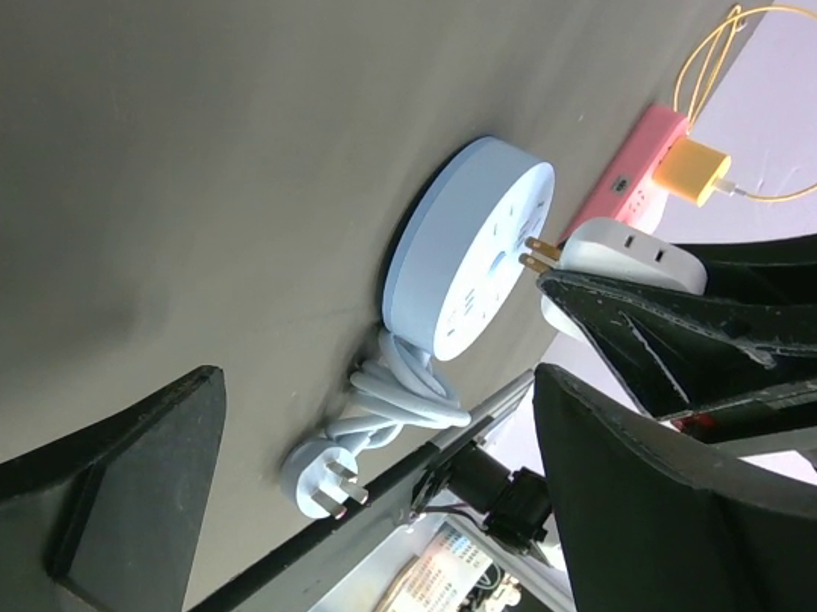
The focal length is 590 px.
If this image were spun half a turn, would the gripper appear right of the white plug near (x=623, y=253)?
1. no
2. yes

2

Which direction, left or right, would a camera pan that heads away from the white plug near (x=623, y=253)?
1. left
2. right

1

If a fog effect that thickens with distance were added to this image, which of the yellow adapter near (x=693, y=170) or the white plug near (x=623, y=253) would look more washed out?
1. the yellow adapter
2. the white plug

1

